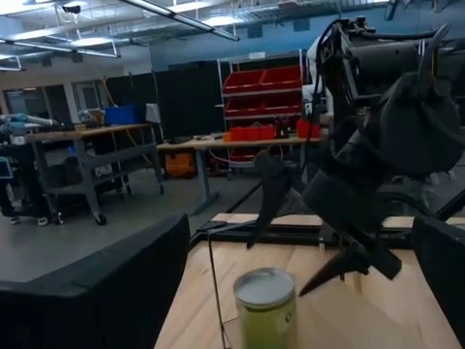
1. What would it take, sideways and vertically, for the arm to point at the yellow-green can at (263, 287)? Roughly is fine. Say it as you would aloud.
One inch to the left / seven inches down
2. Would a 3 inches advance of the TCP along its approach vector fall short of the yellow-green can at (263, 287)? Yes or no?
Yes
